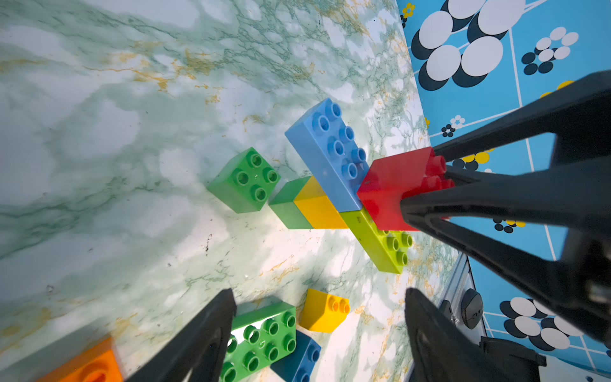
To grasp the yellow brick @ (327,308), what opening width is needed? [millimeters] Best guess: 41 mm.
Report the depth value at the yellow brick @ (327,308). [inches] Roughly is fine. That's 8 in.
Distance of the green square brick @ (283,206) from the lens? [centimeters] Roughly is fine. I'd estimate 19 cm.
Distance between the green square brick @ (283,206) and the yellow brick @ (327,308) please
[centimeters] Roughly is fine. It comes to 10 cm.
